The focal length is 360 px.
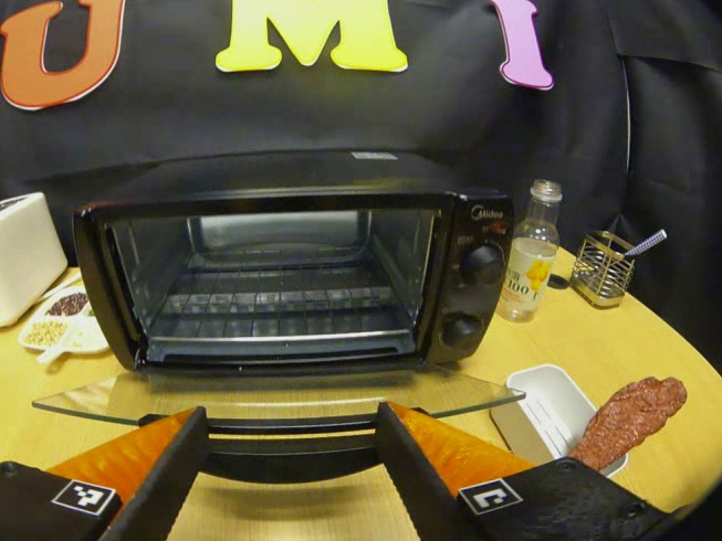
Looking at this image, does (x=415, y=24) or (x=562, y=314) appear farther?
(x=415, y=24)

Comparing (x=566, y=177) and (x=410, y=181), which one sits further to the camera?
(x=566, y=177)

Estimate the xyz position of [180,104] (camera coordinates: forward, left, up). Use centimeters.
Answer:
(44.6, 27.2, 30.3)

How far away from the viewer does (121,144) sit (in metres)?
0.435

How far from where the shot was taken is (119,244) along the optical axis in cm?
21.9

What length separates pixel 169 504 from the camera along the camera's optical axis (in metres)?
0.076

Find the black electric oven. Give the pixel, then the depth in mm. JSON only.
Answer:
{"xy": [301, 269], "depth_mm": 421}

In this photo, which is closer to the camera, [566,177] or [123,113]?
[123,113]

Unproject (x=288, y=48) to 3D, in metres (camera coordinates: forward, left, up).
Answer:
(0.458, 0.099, 0.411)

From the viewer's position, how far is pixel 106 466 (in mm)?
73

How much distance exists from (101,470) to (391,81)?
0.651 m

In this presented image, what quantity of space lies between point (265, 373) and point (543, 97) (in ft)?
2.572

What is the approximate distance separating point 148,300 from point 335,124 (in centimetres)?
43.1

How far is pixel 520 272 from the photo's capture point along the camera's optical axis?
0.375m

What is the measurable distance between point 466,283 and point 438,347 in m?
0.072

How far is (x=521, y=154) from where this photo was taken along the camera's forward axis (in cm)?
65.1

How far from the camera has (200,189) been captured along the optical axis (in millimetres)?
214

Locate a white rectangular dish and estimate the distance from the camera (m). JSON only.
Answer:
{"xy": [550, 407], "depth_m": 0.273}

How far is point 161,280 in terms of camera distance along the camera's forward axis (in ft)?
1.015
